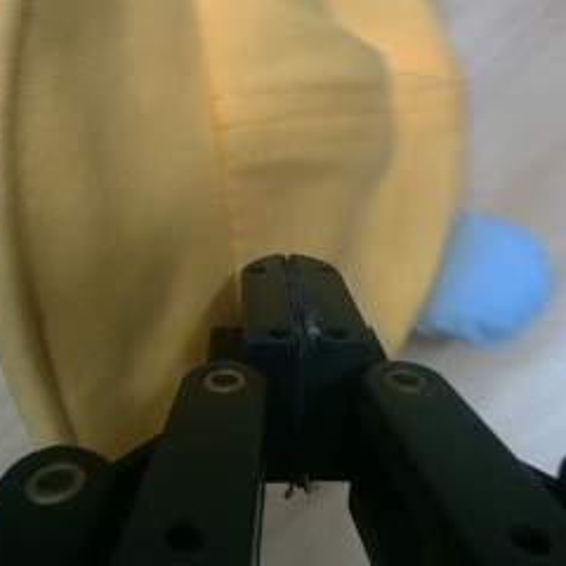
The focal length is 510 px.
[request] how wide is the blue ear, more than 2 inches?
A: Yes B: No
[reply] B
